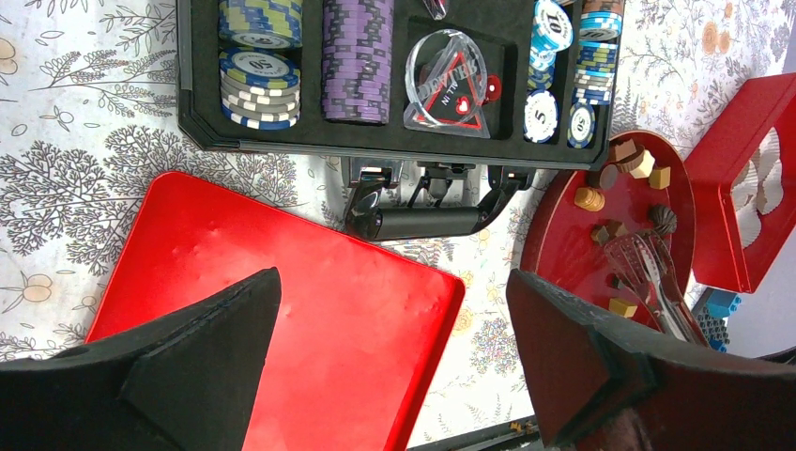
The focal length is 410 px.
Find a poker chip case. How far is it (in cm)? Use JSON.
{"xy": [496, 23], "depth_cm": 27.1}
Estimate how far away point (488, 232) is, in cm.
36.8
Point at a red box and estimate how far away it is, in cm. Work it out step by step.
Location: (730, 267)
Edge pixels: (740, 89), (740, 291)
Span in the image = 291 - 89 = 202 px
Real span ~ 28.2 cm
Depth = focal length * real span / span in the image = 410 * 28.2 / 202 = 57.2 cm
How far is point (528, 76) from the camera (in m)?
0.294
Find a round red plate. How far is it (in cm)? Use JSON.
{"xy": [562, 256], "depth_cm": 42.2}
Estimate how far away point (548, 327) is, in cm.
11.0
